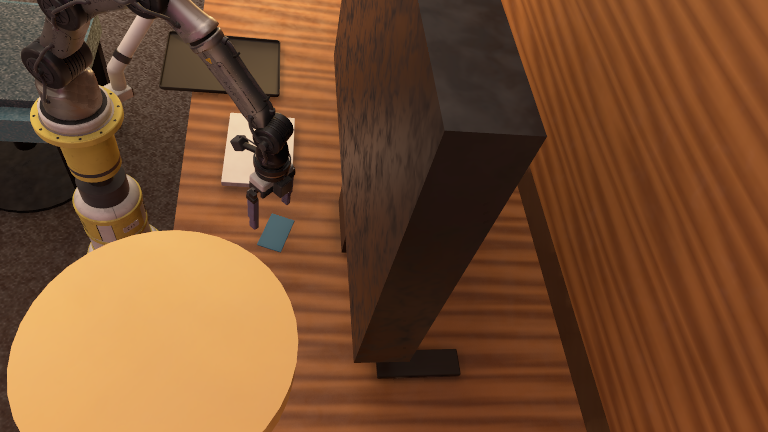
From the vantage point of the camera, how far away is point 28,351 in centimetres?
51.6

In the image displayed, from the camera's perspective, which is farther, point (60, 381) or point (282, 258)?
point (282, 258)

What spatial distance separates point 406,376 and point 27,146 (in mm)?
1658

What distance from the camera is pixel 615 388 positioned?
107.1cm

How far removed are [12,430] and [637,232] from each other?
1719mm

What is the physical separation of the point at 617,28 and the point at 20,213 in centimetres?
197.5

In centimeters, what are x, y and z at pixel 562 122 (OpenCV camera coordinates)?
(40.7, -21.3, 129.0)

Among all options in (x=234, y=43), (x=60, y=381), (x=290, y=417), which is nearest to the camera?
(x=60, y=381)

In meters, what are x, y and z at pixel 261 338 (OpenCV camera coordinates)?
(-0.121, 0.121, 0.560)

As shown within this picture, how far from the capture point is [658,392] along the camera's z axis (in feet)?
3.13

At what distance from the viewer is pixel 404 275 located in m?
0.73

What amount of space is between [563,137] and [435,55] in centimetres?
80.2

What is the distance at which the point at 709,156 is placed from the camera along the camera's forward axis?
2.813 ft

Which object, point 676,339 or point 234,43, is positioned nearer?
point 676,339

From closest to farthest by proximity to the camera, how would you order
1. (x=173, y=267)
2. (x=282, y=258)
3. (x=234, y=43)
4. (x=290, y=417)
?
(x=173, y=267) → (x=290, y=417) → (x=282, y=258) → (x=234, y=43)

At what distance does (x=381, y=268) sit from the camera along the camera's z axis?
0.77 metres

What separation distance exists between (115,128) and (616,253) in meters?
1.04

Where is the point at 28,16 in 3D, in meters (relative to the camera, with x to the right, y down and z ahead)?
(-1.112, -0.624, 1.769)

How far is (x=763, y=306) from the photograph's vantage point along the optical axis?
0.76 metres

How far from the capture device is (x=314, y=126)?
57.33 inches

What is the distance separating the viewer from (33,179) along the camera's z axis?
2053 mm

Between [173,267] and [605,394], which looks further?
[605,394]

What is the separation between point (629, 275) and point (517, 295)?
11.45 inches
